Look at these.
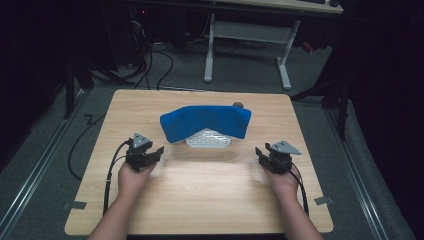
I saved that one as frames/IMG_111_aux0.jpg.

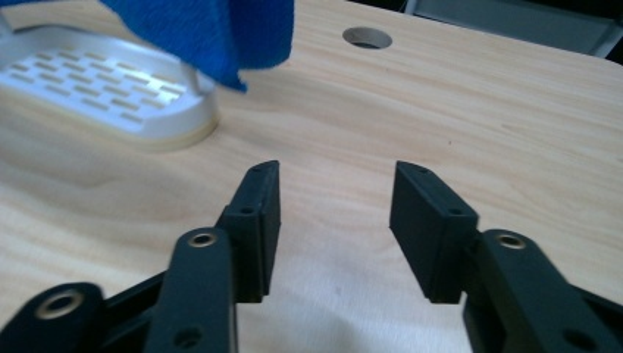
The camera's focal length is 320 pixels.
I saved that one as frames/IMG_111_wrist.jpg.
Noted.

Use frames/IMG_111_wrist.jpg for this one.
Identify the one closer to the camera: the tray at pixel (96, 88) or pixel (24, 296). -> pixel (24, 296)
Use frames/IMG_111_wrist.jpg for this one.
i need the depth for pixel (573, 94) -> ~10.8 inches
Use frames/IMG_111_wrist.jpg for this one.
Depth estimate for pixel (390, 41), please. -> ~12.5 inches
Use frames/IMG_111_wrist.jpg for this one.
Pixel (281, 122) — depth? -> ~8.6 inches
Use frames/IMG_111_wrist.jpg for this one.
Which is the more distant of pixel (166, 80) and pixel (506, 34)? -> pixel (506, 34)
